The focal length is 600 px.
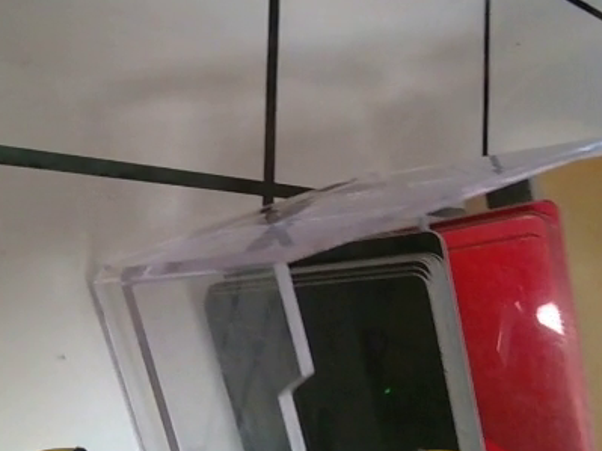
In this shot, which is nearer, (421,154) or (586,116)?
(421,154)

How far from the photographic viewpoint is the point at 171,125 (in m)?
0.14

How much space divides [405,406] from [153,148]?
0.08 metres

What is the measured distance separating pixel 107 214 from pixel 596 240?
0.392 feet

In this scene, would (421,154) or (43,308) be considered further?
(421,154)

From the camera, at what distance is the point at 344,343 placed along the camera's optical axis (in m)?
0.13

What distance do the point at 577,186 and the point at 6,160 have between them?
13.4cm

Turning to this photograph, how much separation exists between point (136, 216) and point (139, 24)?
0.148ft

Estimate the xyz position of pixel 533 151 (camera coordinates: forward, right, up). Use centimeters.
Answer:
(24.7, 9.1, 2.9)

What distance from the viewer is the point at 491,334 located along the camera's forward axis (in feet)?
0.45

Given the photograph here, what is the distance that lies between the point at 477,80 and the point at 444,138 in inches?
1.19

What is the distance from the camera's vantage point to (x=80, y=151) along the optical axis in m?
0.13

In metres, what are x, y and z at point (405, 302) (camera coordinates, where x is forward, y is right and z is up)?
(0.120, 0.020, -0.015)

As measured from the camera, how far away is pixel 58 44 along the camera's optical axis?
127 mm

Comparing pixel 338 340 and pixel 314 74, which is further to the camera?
pixel 314 74

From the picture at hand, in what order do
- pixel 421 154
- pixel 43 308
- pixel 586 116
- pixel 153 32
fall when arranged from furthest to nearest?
pixel 586 116
pixel 421 154
pixel 153 32
pixel 43 308

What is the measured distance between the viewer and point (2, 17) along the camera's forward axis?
11.9cm

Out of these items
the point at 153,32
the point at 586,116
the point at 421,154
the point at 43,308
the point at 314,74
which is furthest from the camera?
the point at 586,116

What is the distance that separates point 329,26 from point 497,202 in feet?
0.23

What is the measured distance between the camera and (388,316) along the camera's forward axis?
123 mm

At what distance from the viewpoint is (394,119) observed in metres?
0.20

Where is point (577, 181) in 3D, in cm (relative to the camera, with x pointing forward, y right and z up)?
(15.5, 6.8, 1.1)

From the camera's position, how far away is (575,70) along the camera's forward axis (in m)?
0.28
